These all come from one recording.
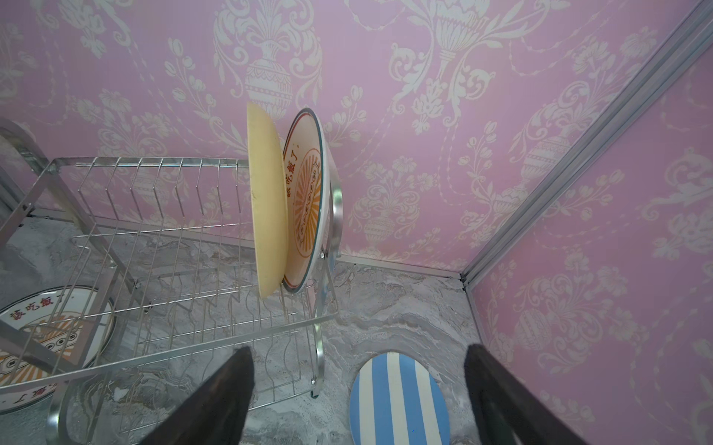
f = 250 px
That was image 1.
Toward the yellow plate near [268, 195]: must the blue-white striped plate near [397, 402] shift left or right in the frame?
left

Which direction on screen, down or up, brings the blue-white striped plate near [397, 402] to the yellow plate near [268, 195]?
up

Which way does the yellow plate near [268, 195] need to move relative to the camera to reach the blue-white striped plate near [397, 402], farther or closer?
farther

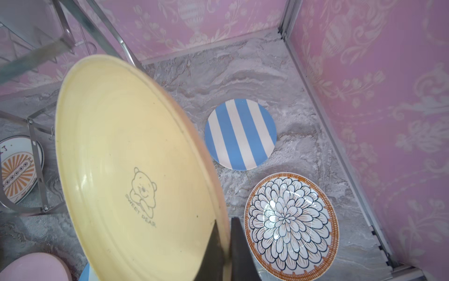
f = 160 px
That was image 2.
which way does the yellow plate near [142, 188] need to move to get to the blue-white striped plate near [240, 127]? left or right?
right

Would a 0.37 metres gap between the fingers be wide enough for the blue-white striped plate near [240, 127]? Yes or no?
yes

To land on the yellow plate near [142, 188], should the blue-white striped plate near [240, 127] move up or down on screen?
down

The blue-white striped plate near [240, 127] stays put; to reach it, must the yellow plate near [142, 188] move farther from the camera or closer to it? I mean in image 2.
farther

